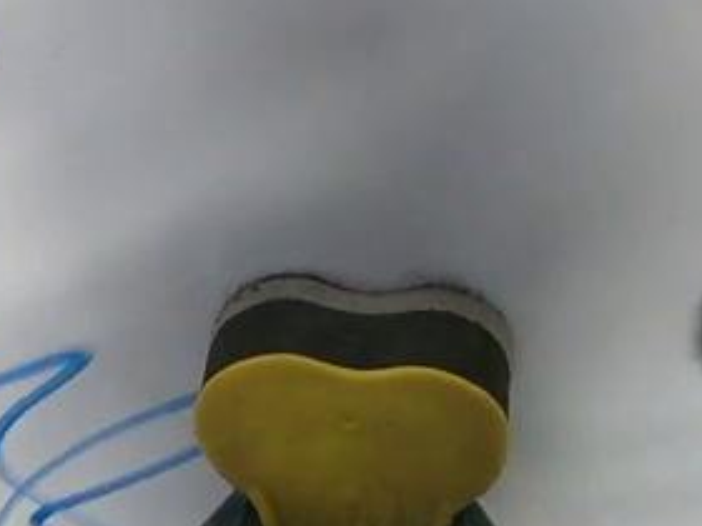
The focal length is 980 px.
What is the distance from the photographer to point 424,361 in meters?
0.11

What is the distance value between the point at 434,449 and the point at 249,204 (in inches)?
1.45

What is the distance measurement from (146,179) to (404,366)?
3.7 centimetres

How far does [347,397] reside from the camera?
0.11 m

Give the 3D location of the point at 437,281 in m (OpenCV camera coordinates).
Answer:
(0.011, 0.003, 0.126)

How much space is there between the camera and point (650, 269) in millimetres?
121

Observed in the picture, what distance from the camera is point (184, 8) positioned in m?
0.11

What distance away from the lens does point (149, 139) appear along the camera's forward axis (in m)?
0.12

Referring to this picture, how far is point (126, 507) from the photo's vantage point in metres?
0.15

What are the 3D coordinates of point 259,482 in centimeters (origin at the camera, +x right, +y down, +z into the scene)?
(-1.1, 2.7, 12.0)

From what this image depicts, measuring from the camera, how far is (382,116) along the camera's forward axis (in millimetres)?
112

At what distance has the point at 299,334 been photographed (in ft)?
0.39

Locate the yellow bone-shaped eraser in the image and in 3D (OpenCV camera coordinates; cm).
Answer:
(352, 479), at (0.0, 2.7, 11.9)

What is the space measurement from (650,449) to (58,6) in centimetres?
9.8

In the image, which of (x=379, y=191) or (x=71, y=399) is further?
(x=71, y=399)

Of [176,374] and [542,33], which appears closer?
[542,33]

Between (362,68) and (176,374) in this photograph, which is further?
(176,374)

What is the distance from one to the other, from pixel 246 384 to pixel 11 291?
35mm
